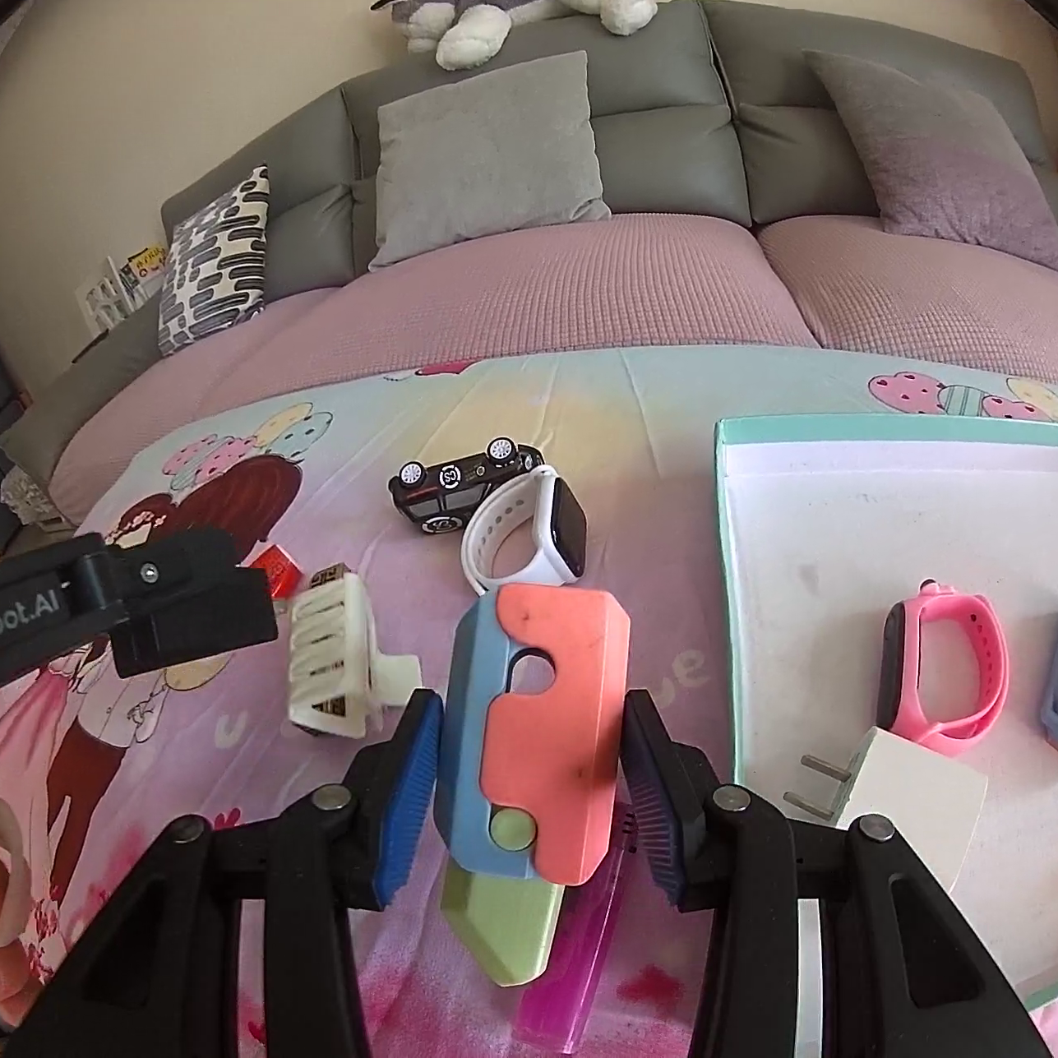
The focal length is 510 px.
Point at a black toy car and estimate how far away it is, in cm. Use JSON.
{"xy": [440, 496], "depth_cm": 22.7}
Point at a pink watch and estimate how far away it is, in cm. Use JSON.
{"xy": [901, 714], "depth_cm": 11.4}
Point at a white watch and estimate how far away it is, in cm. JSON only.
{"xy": [540, 496], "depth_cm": 20.0}
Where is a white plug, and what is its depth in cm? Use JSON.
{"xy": [933, 796], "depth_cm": 9.0}
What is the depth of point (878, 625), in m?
0.150
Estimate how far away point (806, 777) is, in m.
0.129
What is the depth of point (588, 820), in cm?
9.8
